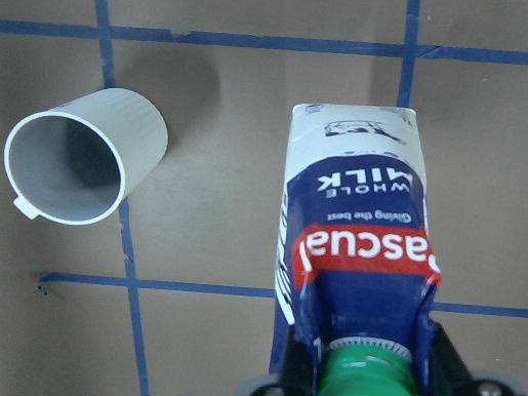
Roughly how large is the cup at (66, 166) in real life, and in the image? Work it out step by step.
Real size ≈ 11.8 cm
Edges: (13, 186), (166, 131)
Apparent size = √((166 - 13)² + (186 - 131)²) = 163 px
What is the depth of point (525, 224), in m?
0.429
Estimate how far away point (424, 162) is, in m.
0.412
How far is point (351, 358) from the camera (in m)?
0.139
